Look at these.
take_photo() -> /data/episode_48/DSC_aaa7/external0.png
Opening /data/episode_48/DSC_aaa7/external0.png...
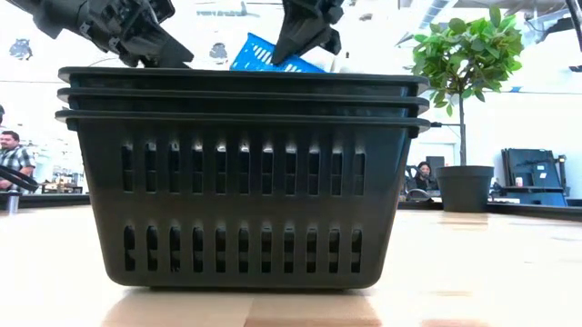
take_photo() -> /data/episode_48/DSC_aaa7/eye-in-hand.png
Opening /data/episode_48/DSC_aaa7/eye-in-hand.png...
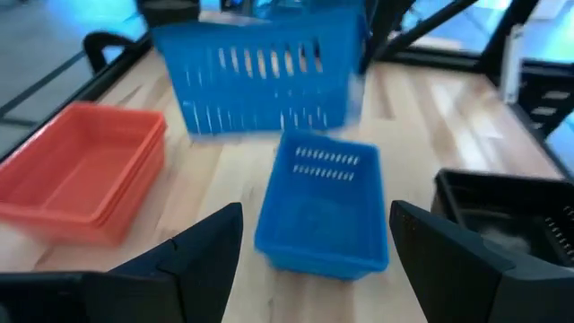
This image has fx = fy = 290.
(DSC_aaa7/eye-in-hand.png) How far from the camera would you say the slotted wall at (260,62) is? About 6.8 inches.
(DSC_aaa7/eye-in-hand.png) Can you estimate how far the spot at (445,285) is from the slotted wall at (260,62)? I get 5.8 inches.
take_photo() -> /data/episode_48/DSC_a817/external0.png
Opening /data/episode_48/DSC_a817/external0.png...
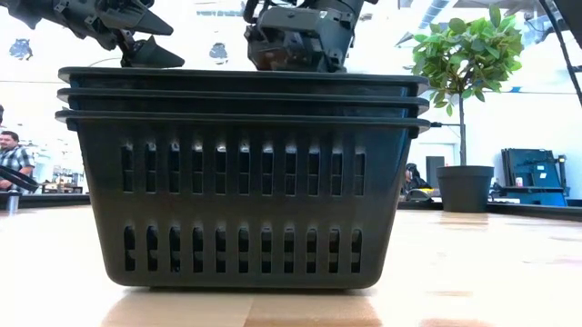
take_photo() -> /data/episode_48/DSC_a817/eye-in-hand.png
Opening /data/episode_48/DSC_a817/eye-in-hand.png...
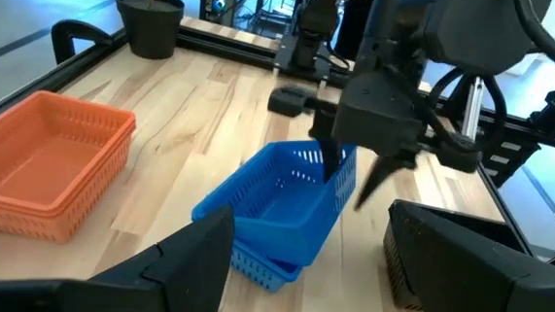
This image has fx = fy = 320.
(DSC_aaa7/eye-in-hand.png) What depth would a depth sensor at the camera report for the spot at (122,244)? 11.7 inches, roughly.
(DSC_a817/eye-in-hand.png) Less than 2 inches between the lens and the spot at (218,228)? nope
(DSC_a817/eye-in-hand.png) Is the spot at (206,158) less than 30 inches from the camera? yep
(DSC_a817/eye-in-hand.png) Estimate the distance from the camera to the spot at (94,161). I'd estimate 12.0 inches.
